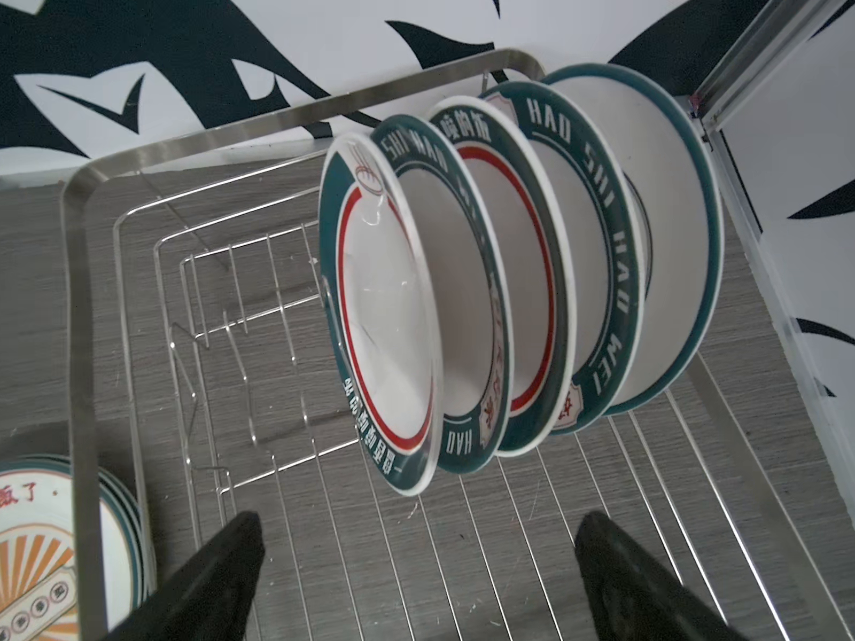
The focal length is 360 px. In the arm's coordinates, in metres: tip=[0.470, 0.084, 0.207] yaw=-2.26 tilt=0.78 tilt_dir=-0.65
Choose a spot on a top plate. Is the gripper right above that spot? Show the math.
Top plate: pixel (407, 444)
Where the gripper would land: (424, 496)
Gap right in the picture ≈ -0.009 m
Gap up in the picture ≈ 0.022 m
Picture right, in the arm's axes = (cos(yaw), sin(yaw)) = (cos(-2.26), sin(-2.26)) = (-0.636, -0.772)
Picture up, in the arm's axes = (-sin(yaw), cos(yaw)) = (0.772, -0.636)
Move = gap right × picture right + gap up × picture up = -0.009 × (-0.636, -0.772) + 0.022 × (0.772, -0.636) = (0.023, -0.007) m
Target = tip + move = (0.470, 0.084) + (0.023, -0.007) = (0.493, 0.077) m
Length of the move = √(0.023² + (-0.007)²) = 0.024 m
Lined up (within 0.02 m)? 0.024 ≥ 0.02, so no
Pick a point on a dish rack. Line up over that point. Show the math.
Dish rack: pixel (382, 566)
Where the gripper would land: (424, 496)
Gap right in the picture ≈ -0.032 m
Gap up in the picture ≈ -0.057 m
Picture right, in the arm's axes = (cos(yaw), sin(yaw)) = (cos(-2.26), sin(-2.26)) = (-0.636, -0.772)
Picture up, in the arm's axes = (-sin(yaw), cos(yaw)) = (0.772, -0.636)
Move = gap right × picture right + gap up × picture up = -0.032 × (-0.636, -0.772) + (-0.057) × (0.772, -0.636) = (-0.024, 0.061) m
Target = tip + move = (0.470, 0.084) + (-0.024, 0.061) = (0.446, 0.145) m
Length of the move = √((-0.024)² + 0.061²) = 0.066 m
Lined up to begin with (within 0.02 m)? 0.066 ≥ 0.02, so no
